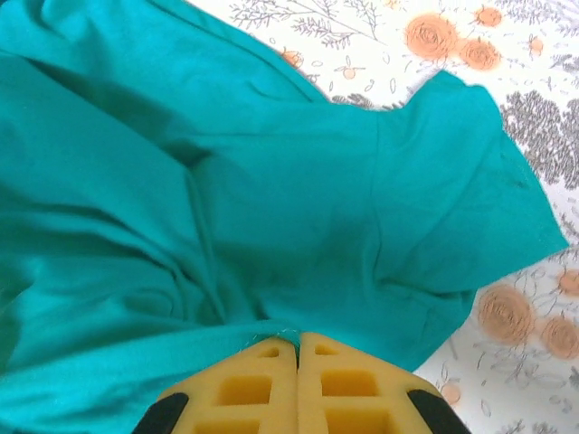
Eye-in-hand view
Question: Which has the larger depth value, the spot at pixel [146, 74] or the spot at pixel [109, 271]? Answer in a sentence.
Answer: Out of the spot at pixel [146, 74] and the spot at pixel [109, 271], the one further from the camera is the spot at pixel [146, 74].

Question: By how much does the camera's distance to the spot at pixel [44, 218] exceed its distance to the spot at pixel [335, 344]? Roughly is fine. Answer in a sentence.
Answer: In this image, the spot at pixel [44, 218] is behind the spot at pixel [335, 344] by roughly 80mm.

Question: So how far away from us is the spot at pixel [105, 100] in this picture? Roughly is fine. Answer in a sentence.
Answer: In camera coordinates, the spot at pixel [105, 100] has a depth of 235mm.

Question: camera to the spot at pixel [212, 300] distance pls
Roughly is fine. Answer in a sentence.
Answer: Judging by eye, the spot at pixel [212, 300] is 189mm from the camera.

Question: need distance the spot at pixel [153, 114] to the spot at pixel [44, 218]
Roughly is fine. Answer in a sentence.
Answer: The vector from the spot at pixel [153, 114] to the spot at pixel [44, 218] has a length of 105mm.

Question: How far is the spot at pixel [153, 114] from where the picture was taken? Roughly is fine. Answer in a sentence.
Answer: The camera is separated from the spot at pixel [153, 114] by 238mm.

